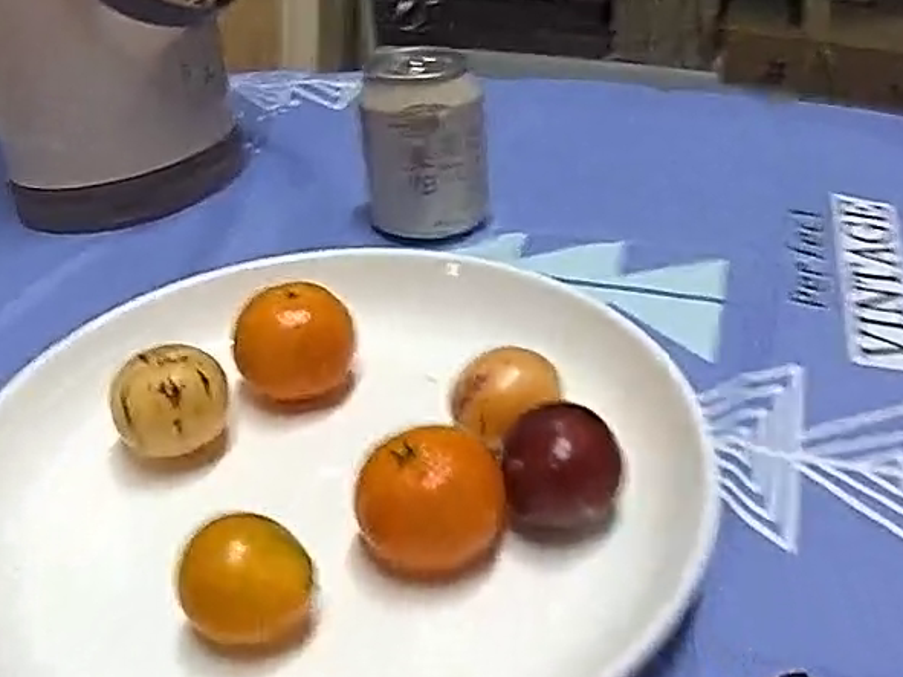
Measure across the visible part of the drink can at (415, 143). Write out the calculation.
Actual size ≈ 6.2 cm
Edges: (363, 147), (485, 140)
Size in the image = √((485 - 363)² + (147 - 140)²) = 122 px
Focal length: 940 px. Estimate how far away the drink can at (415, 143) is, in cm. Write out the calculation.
Distance = focal length × actual size / size in the image = 940 × 6.2 / 122 = 47.8 cm
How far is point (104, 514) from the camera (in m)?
0.329
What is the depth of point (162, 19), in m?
0.479
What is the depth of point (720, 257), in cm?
43.9
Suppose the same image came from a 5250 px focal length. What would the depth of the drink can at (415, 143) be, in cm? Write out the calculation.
Distance = focal length × actual size / size in the image = 5250 × 6.2 / 122 = 266.8 cm
